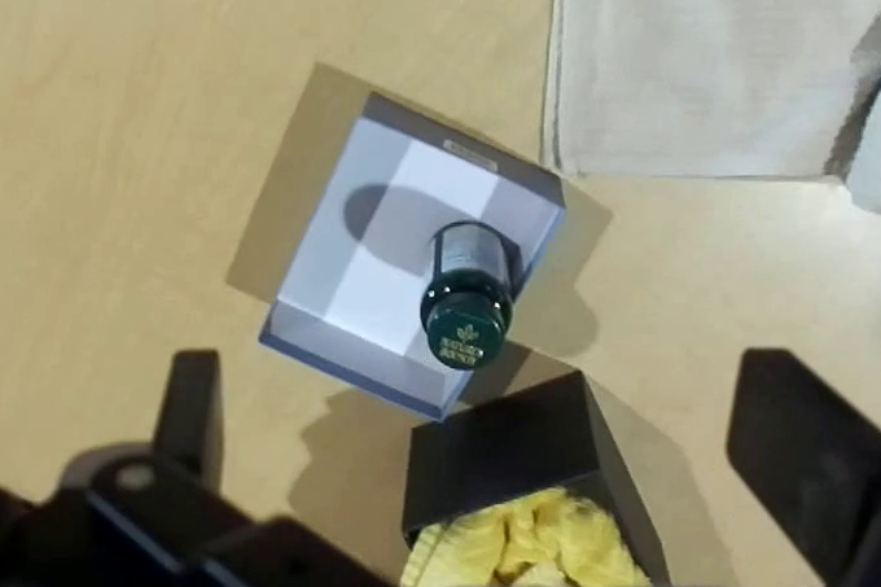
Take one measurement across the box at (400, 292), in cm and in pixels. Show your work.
Actual size ≈ 16.7 cm
Endpoints: (358, 387), (471, 137)
Size in pixels = √((471 - 358)² + (387 - 137)²) = 274 px
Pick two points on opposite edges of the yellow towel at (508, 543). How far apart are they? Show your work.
Actual size ≈ 11.8 cm
Endpoints: (413, 549), (621, 537)
Size in pixels = √((621 - 413)² + (549 - 537)²) = 208 px
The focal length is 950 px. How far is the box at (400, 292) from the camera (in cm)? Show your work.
Distance = focal length · actual size / size in pixels = 950 · 16.7 / 274 = 57.9 cm
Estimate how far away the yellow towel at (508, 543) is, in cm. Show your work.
Distance = focal length · actual size / size in pixels = 950 · 11.8 / 208 = 53.9 cm
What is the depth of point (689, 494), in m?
0.638
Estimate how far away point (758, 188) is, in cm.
54.2
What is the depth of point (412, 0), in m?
0.529
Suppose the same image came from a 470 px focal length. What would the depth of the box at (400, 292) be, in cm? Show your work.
Distance = focal length · actual size / size in pixels = 470 · 16.7 / 274 = 28.6 cm
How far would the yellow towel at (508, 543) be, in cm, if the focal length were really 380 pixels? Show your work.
Distance = focal length · actual size / size in pixels = 380 · 11.8 / 208 = 21.6 cm
